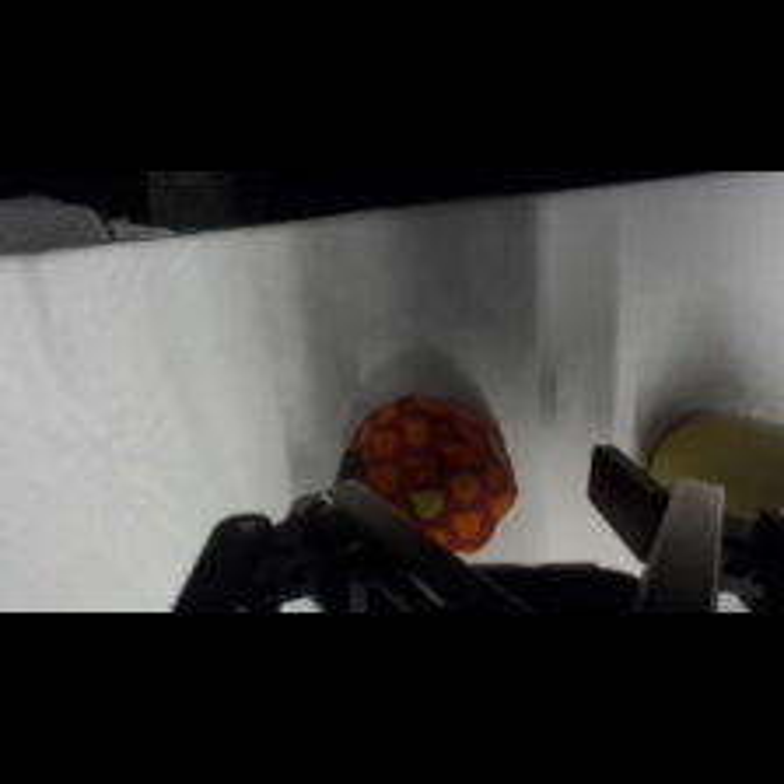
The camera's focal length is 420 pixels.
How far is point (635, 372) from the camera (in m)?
0.20
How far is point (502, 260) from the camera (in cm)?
18.4
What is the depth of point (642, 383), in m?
0.20
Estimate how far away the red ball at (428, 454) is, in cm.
16.1
